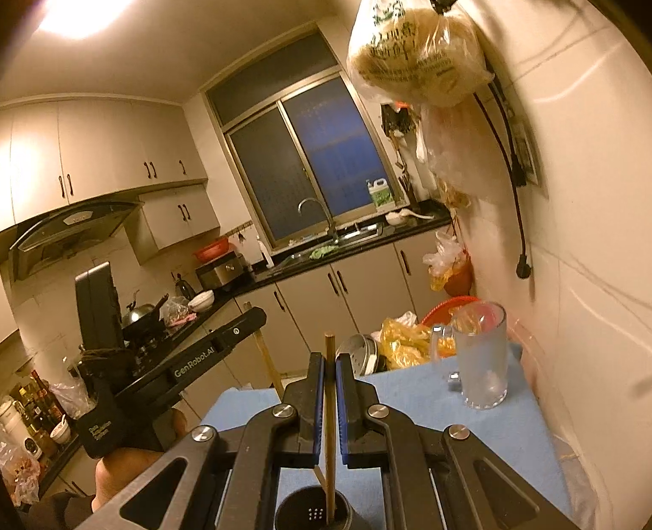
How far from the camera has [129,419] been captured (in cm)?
9.1

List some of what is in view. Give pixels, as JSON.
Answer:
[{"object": "dark round utensil holder", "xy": [356, 526]}, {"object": "frosted glass mug", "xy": [481, 361]}]

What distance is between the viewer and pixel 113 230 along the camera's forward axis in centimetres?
125.1

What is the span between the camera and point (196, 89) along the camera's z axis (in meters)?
1.745

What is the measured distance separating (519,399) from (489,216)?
1.745 feet

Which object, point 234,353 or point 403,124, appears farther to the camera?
point 234,353

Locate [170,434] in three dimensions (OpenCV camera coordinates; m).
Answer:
(-0.100, 0.104, 0.117)

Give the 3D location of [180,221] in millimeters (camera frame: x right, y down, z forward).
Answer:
(-1067, -345, 1688)

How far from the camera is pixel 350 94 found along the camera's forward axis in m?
1.649

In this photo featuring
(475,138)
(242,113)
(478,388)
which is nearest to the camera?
(478,388)

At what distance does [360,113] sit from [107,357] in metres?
2.007

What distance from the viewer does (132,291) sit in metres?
1.418

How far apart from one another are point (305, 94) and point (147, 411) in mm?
2148

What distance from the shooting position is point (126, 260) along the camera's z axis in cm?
143.5

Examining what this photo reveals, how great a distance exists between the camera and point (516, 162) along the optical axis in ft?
1.096

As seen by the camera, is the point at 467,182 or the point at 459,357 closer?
the point at 459,357

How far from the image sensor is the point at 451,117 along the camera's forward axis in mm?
421

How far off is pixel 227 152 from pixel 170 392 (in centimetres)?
221.2
